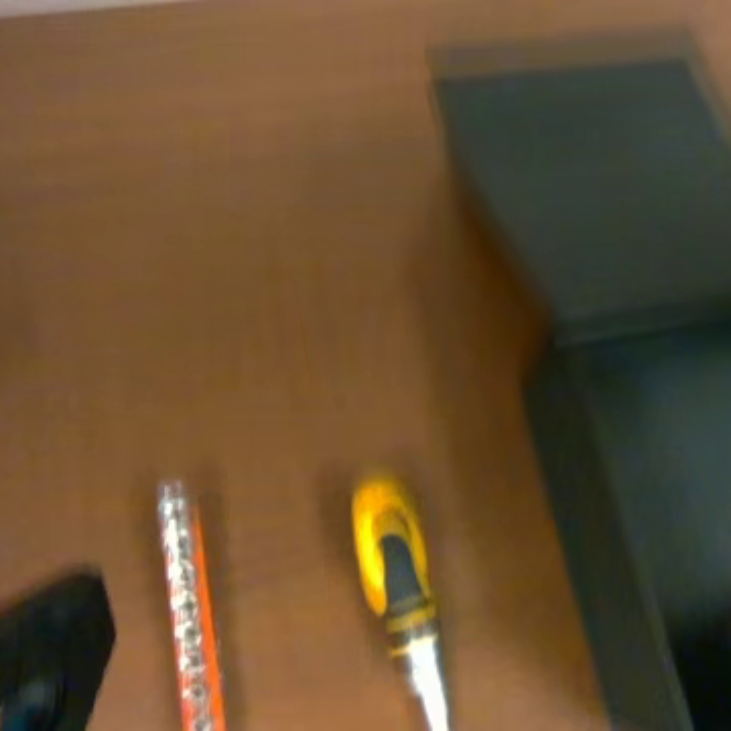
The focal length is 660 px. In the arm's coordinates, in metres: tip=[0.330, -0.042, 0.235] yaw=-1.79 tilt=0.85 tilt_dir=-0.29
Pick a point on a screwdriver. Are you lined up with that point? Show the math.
Screwdriver: at (386, 520)
Where the gripper would land if lowered vertically: (379, 627)
Error right in the image: about 0.001 m
Error up in the image: about 0.047 m
Image right, in the arm's axes = (cos(yaw), sin(yaw)) = (cos(-1.79), sin(-1.79)) = (-0.217, -0.976)
Image up, in the arm's axes = (-sin(yaw), cos(yaw)) = (0.976, -0.217)
Move = error right * image right + error up * image up = 0.001 * (-0.217, -0.976) + 0.047 * (0.976, -0.217) = (0.046, -0.011) m
Target = tip + move = (0.330, -0.042) + (0.046, -0.011) = (0.376, -0.053) m
Length of the move = sqrt(0.046^2 + (-0.011)^2) = 0.047 m
Lined up (within 0.02 m)? 0.047 >= 0.02, so no
